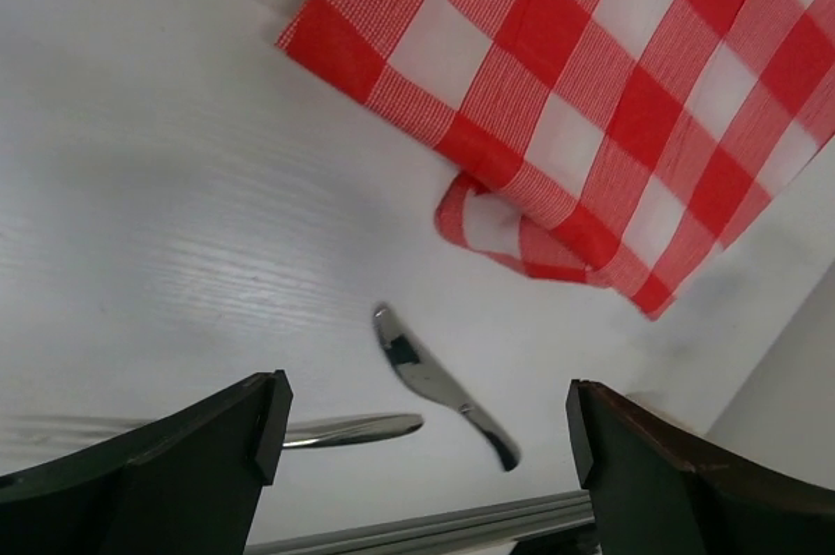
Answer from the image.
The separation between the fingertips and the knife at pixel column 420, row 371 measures 162mm.
